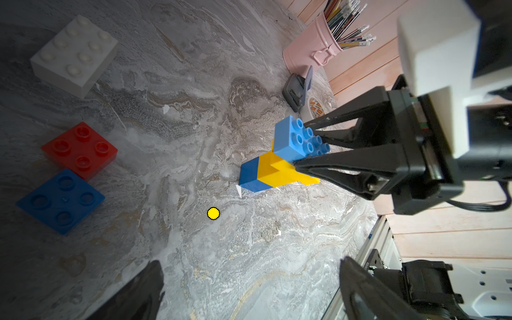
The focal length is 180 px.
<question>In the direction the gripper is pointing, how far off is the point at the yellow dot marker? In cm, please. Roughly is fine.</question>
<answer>10 cm</answer>
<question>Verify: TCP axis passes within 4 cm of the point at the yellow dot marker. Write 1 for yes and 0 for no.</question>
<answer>0</answer>
